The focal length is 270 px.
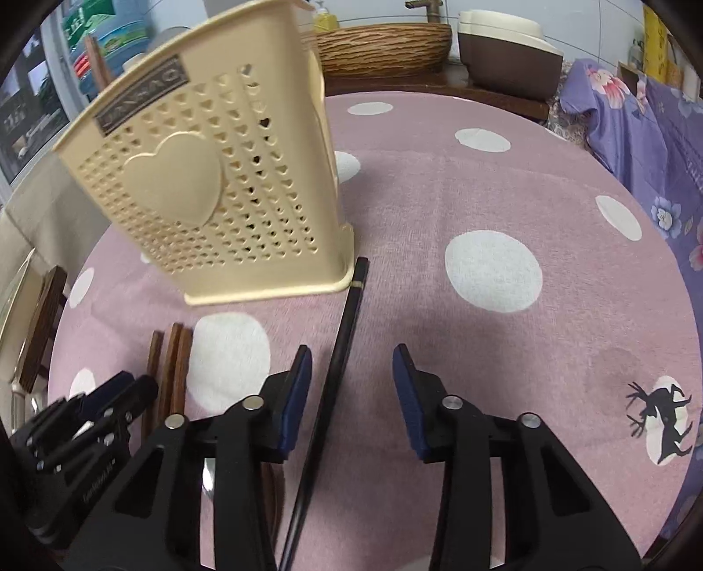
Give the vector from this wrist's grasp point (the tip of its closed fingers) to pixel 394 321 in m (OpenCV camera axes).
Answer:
(0.022, -0.016, 0.019)

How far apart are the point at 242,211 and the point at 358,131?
0.833 feet

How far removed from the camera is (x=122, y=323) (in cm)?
18.0

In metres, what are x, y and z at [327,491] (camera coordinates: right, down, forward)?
(-0.012, 0.098, 0.099)

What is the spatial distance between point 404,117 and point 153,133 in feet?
1.094

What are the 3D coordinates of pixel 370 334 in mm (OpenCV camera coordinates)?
(10, 28, 146)

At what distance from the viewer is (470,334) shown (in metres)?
0.136

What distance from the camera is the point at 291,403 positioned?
0.258 feet

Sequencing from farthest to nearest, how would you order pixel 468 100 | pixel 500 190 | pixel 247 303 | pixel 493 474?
1. pixel 468 100
2. pixel 500 190
3. pixel 247 303
4. pixel 493 474

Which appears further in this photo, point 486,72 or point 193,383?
point 486,72

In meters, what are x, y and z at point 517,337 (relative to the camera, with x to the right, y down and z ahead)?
(0.093, 0.030, 0.129)

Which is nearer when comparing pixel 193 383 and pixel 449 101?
pixel 193 383

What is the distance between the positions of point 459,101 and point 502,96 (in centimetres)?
14.6

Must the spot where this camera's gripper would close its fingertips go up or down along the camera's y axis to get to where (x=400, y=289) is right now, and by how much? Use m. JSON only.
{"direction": "up", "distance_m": 0.033}

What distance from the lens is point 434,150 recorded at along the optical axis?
0.251 meters

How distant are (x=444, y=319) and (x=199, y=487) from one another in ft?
0.451

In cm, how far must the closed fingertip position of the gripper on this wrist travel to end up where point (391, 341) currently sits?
2.4

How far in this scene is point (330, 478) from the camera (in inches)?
4.05

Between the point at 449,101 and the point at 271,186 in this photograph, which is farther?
the point at 449,101

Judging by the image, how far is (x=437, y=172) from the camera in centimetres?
22.5

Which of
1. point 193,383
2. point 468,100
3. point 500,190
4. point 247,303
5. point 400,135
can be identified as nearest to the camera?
point 193,383

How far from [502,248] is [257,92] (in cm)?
17.1

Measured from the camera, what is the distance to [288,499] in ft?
0.321

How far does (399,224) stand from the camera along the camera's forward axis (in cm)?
19.2

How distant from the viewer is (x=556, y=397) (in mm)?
104

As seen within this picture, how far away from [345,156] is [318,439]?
259 millimetres

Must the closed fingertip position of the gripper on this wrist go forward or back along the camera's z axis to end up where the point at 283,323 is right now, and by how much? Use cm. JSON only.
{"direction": "forward", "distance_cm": 2.8}
